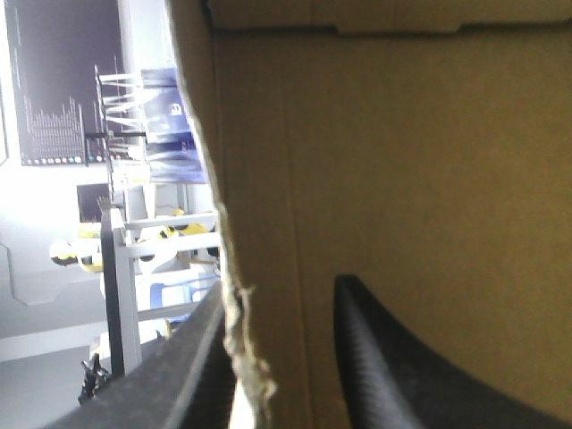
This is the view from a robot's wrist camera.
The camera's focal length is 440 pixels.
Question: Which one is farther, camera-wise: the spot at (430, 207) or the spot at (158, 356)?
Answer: Comparing the spot at (430, 207) with the spot at (158, 356), the object at greater depth is the spot at (430, 207).

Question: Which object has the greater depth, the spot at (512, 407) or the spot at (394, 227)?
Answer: In terms of distance to the camera, between the spot at (512, 407) and the spot at (394, 227) the larger belongs to the spot at (394, 227).

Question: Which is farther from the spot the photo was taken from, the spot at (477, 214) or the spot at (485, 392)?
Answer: As for the spot at (477, 214) and the spot at (485, 392), the farther away is the spot at (477, 214).

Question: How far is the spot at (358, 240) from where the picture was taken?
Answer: The spot at (358, 240) sits 0.145 m from the camera.

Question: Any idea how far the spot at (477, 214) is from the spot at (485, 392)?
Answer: The vector from the spot at (477, 214) to the spot at (485, 392) has a length of 0.096 m.

